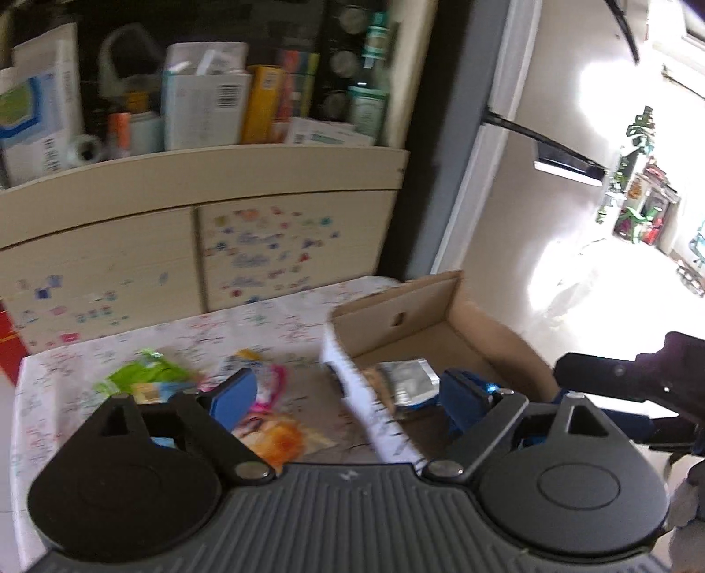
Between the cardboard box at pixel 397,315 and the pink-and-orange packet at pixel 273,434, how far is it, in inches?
7.3
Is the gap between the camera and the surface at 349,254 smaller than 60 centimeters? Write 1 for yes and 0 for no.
1
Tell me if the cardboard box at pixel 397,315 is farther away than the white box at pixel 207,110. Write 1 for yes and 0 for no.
1
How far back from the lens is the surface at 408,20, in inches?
12.1
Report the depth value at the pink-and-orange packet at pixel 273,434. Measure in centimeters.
23.6
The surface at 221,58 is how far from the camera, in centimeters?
22.0
